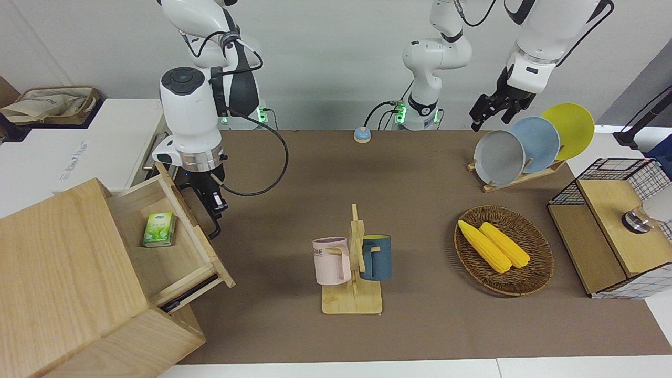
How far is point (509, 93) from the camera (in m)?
0.681
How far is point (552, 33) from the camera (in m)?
0.559
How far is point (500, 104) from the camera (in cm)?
72.2
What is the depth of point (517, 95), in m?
0.677
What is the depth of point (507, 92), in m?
0.681
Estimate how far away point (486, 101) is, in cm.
70.1
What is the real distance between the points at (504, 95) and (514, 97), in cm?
2.0
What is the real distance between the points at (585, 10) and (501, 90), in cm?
19.1
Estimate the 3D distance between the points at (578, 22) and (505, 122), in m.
0.291
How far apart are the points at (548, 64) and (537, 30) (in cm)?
7.0
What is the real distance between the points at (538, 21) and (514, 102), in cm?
19.1
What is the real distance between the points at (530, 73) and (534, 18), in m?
0.093
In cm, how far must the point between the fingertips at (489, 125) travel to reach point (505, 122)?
4.5
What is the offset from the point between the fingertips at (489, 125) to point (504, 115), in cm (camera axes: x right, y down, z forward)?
3.9, -2.7, 0.2
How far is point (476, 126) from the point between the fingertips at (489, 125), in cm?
5.3
